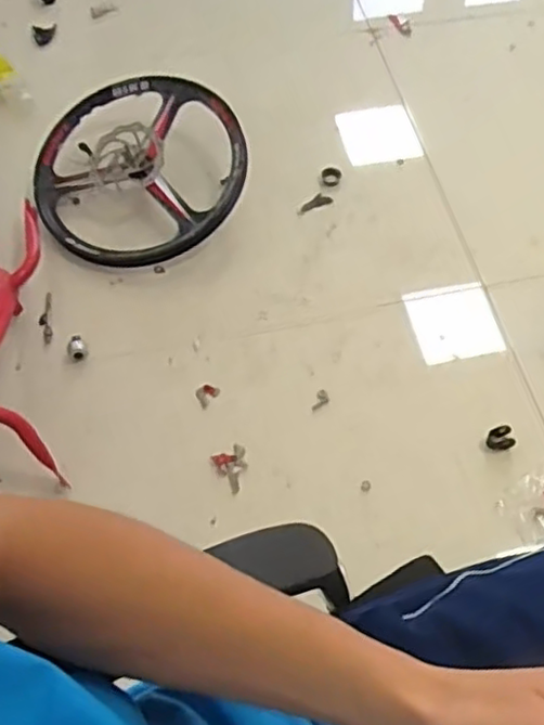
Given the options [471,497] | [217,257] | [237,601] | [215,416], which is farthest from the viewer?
[217,257]

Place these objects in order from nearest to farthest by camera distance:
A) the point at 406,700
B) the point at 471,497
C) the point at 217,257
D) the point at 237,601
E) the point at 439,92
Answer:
the point at 406,700
the point at 237,601
the point at 471,497
the point at 217,257
the point at 439,92

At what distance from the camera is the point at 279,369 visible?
1.291 metres

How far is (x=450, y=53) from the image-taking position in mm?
1825

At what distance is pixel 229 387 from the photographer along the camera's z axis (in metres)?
1.260

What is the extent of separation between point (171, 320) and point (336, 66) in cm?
98.9

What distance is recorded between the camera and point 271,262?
1.412m

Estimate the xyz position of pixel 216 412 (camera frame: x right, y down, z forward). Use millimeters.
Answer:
(-90, 86, 1238)

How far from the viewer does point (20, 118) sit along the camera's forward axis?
1.639m

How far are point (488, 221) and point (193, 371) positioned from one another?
1.187 metres

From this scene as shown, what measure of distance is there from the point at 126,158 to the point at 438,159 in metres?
0.968

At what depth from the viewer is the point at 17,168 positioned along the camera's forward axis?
1.506 metres

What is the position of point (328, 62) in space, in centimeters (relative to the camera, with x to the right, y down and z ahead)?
(15.6, -78.6, 194.4)

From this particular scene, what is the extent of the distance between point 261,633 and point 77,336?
3.357 ft

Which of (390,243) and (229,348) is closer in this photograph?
(229,348)

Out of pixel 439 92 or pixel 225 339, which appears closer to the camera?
pixel 225 339

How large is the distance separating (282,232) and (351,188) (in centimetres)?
18.6

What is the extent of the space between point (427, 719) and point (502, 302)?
1132 mm

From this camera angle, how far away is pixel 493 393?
1.211 meters

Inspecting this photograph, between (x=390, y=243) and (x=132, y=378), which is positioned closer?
(x=132, y=378)

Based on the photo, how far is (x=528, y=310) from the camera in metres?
1.311

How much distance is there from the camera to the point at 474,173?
2.030m

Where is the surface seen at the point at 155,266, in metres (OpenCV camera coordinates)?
(-0.214, -0.179, 1.405)
